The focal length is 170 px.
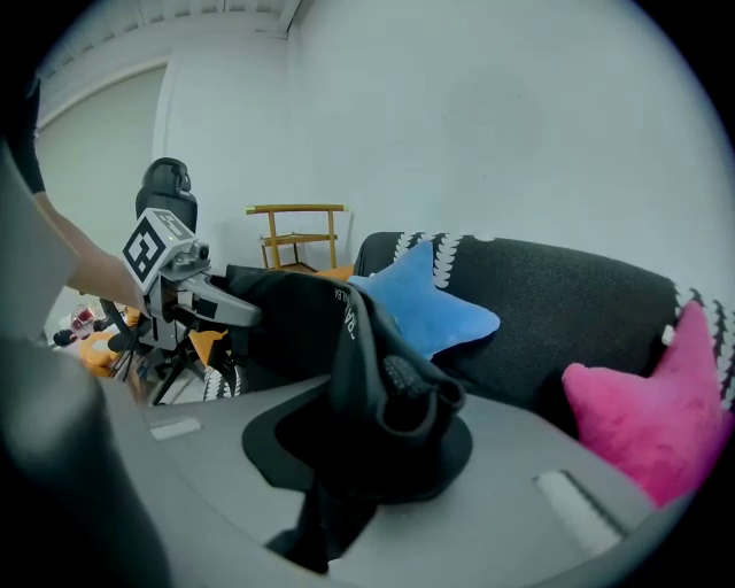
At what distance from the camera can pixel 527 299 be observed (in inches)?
8.57

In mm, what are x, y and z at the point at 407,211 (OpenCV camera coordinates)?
(117, -229, 466)

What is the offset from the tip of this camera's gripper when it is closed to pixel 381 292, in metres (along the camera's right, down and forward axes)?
(0.034, -0.052, 0.201)

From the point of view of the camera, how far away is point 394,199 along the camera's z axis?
49.0 cm

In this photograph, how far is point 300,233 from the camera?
118.9 centimetres

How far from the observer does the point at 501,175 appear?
0.24m

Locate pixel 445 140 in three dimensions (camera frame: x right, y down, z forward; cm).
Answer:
(18.0, -34.6, 30.4)

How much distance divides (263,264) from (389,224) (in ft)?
3.27

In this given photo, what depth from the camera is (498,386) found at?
246mm

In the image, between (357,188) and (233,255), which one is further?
(233,255)

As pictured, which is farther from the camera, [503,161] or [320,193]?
[320,193]

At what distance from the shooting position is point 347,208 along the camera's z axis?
0.69 metres

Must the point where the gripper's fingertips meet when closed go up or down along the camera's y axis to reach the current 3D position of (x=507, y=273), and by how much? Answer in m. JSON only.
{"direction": "up", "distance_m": 0.083}

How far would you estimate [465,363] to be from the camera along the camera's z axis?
30.0 centimetres

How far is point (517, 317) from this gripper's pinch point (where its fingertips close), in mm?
279

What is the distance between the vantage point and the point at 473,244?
0.30m

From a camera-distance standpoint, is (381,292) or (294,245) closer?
(381,292)

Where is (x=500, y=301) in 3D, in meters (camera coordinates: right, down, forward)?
(0.228, 0.017, 0.253)

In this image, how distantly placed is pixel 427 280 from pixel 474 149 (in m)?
0.30

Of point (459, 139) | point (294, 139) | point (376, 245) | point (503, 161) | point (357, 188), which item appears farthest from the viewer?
point (294, 139)

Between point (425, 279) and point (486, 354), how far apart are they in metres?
0.18

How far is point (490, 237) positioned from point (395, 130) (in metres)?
0.40

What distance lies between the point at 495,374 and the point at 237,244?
4.621 feet

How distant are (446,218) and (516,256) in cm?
19.0

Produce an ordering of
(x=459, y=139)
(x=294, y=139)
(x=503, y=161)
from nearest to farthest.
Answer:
(x=503, y=161), (x=459, y=139), (x=294, y=139)

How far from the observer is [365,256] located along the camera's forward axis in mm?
572

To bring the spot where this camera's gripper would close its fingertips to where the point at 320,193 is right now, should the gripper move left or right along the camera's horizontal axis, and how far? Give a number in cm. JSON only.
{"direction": "left", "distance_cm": 24.2}
